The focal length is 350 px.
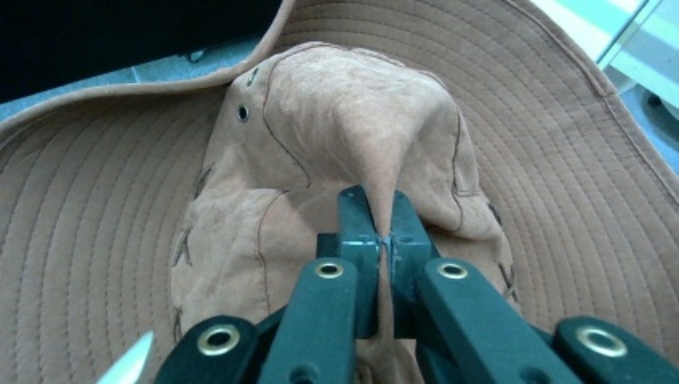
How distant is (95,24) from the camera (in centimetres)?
113.2

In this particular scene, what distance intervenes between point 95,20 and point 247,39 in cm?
54.4

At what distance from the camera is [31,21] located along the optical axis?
3.390ft

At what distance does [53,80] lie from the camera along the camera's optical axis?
122.7 cm

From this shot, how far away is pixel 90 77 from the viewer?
4.211 ft

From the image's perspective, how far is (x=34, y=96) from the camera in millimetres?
1244

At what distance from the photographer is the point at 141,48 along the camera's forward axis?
1.287 meters

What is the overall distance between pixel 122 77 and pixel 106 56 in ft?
0.390

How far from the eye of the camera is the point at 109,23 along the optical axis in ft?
3.781

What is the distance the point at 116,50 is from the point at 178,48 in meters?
0.215

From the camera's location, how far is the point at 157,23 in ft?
4.051

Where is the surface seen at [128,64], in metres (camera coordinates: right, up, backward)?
(-0.800, 0.484, -1.317)

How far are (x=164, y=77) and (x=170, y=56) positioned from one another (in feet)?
0.466

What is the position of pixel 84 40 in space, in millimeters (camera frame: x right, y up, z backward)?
(-857, 508, -1161)

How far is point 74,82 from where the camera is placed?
4.166ft

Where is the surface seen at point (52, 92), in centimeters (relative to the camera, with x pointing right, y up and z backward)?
(-104.4, 36.3, -125.7)
